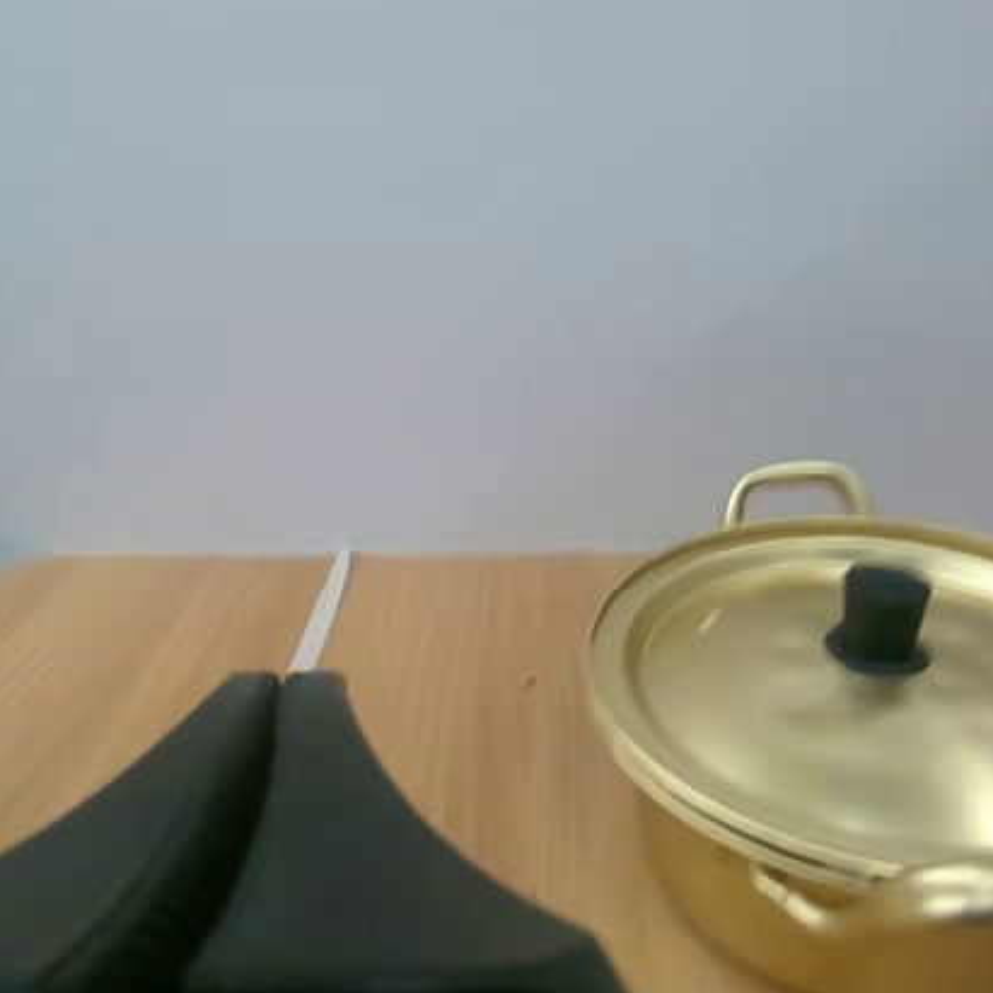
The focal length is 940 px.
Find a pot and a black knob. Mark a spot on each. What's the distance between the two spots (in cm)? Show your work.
Pot: at (883, 723), depth ~ 24.7 cm
Black knob: at (873, 639), depth ~ 26.2 cm
Difference across the image ~ 2.1 cm
Depth difference = 26.2 - 24.7 = 1.5 cm
Straight-line distance = sqrt(difference across the image**2 + depth difference**2) = sqrt(2.1**2 + 1.5**2) = 2.6 cm
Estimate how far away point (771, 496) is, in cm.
47.2
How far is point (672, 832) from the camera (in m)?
0.26
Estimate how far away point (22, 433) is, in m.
0.54
